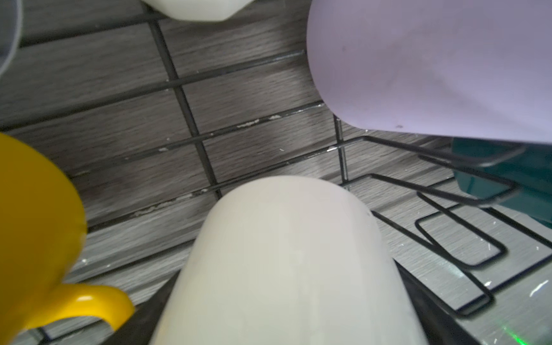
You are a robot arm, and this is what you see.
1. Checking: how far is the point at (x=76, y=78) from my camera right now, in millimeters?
About 102 mm.
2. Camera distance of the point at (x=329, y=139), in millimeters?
About 141 mm.
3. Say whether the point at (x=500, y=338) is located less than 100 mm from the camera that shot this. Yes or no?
No.
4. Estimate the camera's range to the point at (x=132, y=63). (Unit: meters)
About 0.104 m.
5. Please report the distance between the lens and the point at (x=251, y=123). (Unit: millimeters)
About 125 mm.
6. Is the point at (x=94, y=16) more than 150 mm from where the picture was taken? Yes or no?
No.
